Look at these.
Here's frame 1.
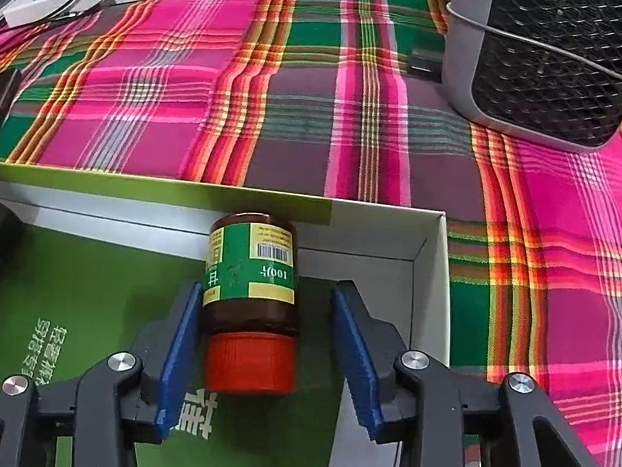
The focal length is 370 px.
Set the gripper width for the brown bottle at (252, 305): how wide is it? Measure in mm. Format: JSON {"answer_mm": 28}
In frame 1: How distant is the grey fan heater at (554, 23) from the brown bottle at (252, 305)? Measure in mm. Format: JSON {"answer_mm": 164}
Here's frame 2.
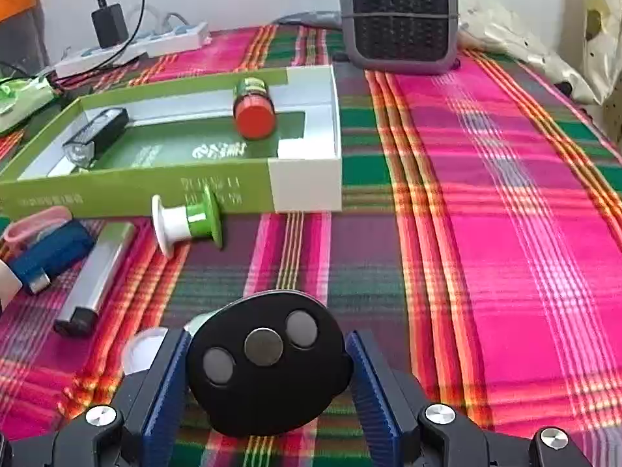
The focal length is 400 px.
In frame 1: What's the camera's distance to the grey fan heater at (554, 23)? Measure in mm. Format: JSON {"answer_mm": 106}
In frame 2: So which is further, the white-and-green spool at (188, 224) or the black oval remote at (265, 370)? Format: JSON {"answer": "white-and-green spool"}
